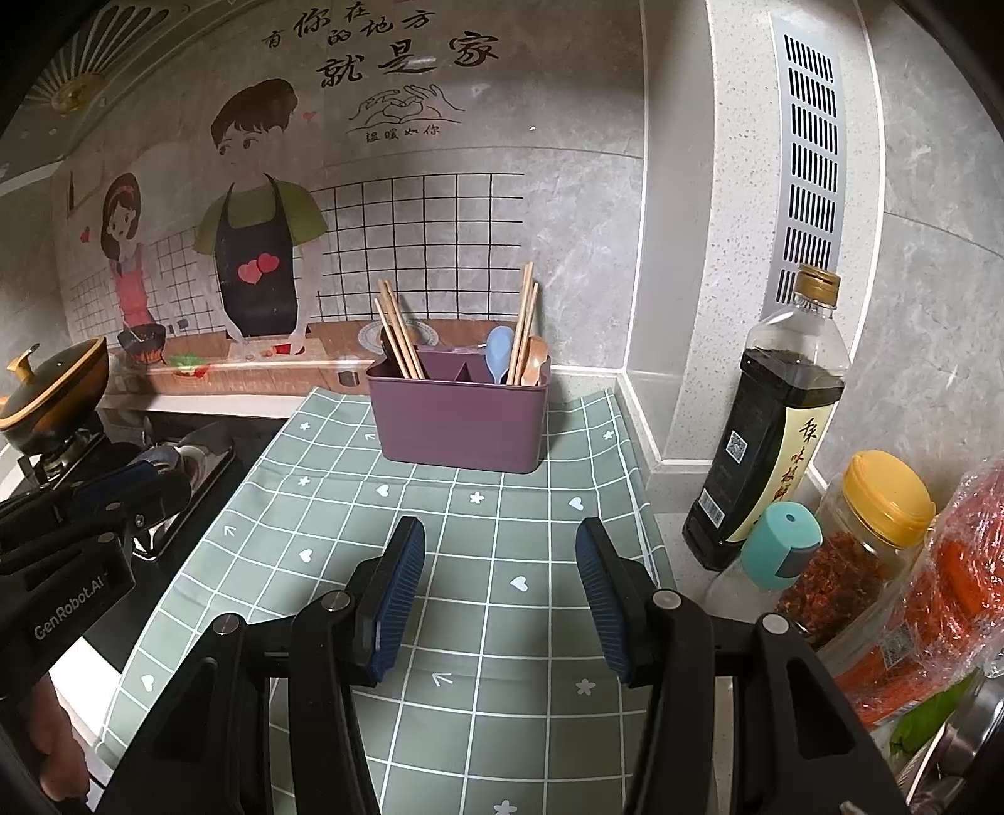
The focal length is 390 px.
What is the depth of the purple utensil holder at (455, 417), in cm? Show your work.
Actual span: about 18.0 cm
Opposite edges: (370, 398), (543, 416)
Span in pixels = sqrt((543 - 370)^2 + (416 - 398)^2) = 174 px
Depth = focal length * actual span / span in pixels = 390 * 18.0 / 174 = 40.3 cm
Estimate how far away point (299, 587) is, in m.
0.285
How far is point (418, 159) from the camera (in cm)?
37.8
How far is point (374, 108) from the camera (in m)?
0.337
